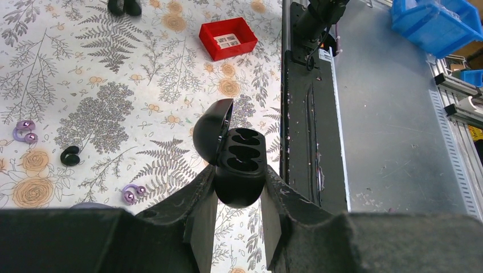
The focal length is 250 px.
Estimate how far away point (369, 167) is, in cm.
50.3
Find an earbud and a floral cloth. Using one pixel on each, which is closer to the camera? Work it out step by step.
Earbud: pixel (69, 158), depth ≈ 31.6 cm
Floral cloth: pixel (114, 81), depth ≈ 38.8 cm
Depths: 31.6 < 38.8
Closer: earbud
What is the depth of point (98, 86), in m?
0.376
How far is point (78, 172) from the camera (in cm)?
32.2
